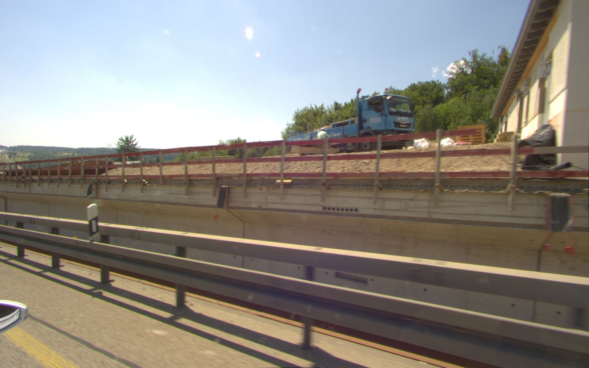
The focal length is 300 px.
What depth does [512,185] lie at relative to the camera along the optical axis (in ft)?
23.4

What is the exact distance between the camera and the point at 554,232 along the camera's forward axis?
258 inches

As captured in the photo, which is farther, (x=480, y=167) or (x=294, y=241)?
(x=294, y=241)

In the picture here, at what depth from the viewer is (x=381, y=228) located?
9.27m

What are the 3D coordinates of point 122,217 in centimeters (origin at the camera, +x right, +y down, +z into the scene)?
(-1022, 160, 1790)

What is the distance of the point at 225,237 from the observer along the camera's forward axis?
1353 centimetres

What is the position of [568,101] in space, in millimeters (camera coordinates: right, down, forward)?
(6393, -1977, 7031)

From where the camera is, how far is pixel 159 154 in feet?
45.7

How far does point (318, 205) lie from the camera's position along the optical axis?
9835mm

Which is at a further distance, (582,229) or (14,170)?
(14,170)

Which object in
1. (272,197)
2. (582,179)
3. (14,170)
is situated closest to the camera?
(582,179)

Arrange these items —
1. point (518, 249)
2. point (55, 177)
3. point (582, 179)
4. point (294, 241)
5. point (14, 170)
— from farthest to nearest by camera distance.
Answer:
1. point (14, 170)
2. point (55, 177)
3. point (294, 241)
4. point (518, 249)
5. point (582, 179)

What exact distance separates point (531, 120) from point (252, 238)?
37.9 ft

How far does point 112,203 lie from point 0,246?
881 centimetres

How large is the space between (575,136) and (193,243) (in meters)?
14.3

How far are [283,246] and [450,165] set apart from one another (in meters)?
6.51

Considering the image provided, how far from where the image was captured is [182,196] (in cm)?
1328

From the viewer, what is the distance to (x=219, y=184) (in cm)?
1208

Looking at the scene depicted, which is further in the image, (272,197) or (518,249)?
(272,197)

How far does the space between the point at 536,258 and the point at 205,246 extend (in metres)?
12.3

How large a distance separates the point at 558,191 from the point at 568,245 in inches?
54.4

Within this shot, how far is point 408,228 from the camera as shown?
8.80 metres

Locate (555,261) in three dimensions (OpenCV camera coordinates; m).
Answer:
(6.63, 1.75, 7.65)
